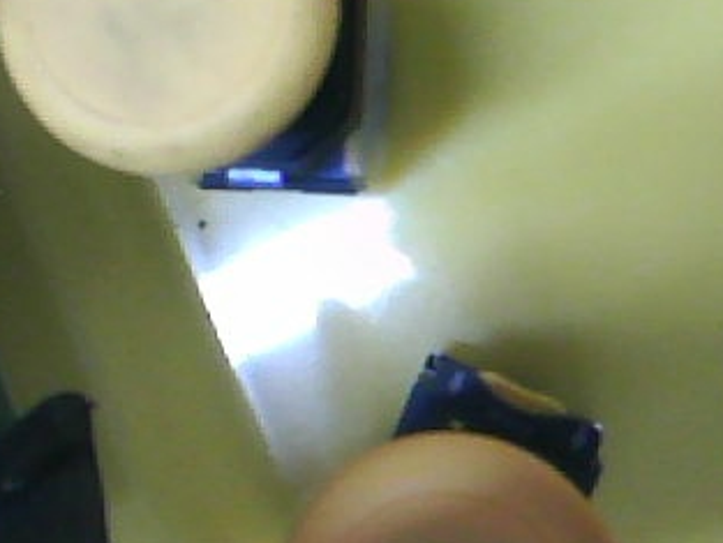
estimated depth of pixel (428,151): 20 cm.
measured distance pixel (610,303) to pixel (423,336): 3 cm.
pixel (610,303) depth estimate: 19 cm.
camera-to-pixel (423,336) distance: 20 cm.
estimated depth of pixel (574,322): 19 cm.
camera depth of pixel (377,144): 19 cm.
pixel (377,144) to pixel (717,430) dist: 7 cm.
